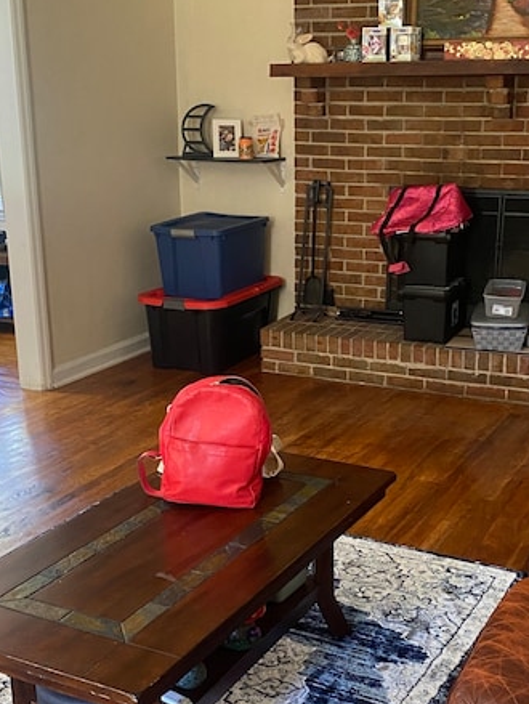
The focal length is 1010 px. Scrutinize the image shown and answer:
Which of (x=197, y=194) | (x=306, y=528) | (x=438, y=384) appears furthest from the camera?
(x=197, y=194)

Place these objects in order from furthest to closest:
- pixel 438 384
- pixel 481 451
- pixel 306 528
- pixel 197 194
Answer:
pixel 197 194
pixel 438 384
pixel 481 451
pixel 306 528

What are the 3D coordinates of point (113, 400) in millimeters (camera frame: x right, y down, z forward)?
(-712, 229, 4758)

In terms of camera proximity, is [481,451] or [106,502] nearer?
[106,502]

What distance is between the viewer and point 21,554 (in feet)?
7.29

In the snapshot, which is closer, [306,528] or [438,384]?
[306,528]

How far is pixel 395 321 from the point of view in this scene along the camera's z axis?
17.1ft

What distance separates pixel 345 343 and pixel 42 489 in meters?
1.85

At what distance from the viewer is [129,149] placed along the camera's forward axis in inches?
210

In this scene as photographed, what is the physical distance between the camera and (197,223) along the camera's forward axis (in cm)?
534

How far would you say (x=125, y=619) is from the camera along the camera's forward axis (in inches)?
76.0

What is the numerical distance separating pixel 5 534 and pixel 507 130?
3026 millimetres

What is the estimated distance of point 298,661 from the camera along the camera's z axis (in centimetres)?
253

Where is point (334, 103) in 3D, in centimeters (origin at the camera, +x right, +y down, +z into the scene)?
(36, -127, 523)

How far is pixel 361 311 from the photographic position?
533cm

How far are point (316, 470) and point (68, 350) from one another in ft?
8.87

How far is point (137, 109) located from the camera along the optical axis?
5384 mm

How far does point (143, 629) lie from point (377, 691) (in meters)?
0.77

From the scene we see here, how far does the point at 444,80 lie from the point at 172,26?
1.60 meters

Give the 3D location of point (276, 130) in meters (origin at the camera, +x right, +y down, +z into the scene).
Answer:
(0.07, -1.18, 5.44)

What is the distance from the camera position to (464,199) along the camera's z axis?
15.9 feet

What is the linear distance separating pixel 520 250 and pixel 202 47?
2070mm
